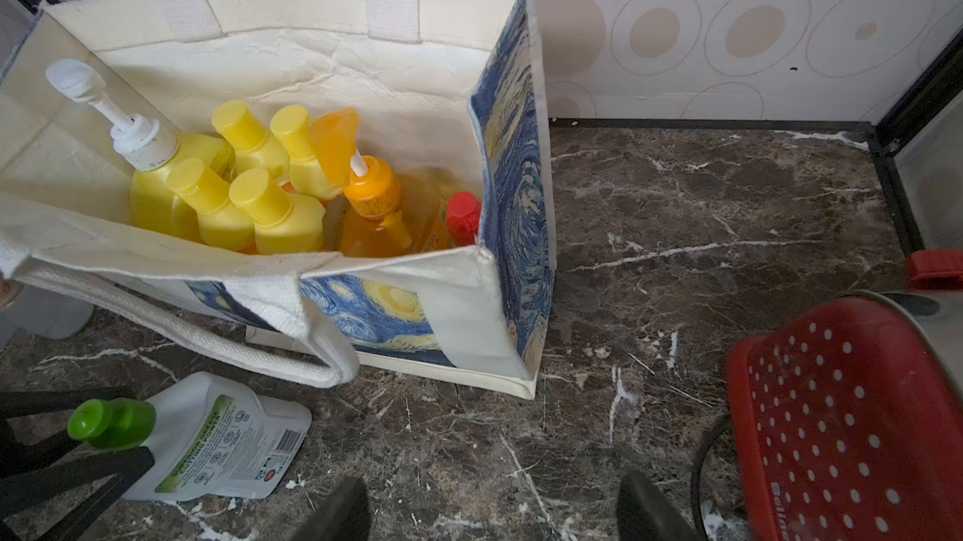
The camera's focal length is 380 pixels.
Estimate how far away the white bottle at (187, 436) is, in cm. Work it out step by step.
Actual span ≈ 18.1 cm
Endpoints: (87, 441), (306, 432)
Apparent span = √((306 − 87)² + (441 − 432)²) = 219 px
Depth = focal length × actual span / apparent span = 380 × 18.1 / 219 = 31.4 cm
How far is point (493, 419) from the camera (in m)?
0.390
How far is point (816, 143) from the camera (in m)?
0.479
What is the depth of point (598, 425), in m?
0.373
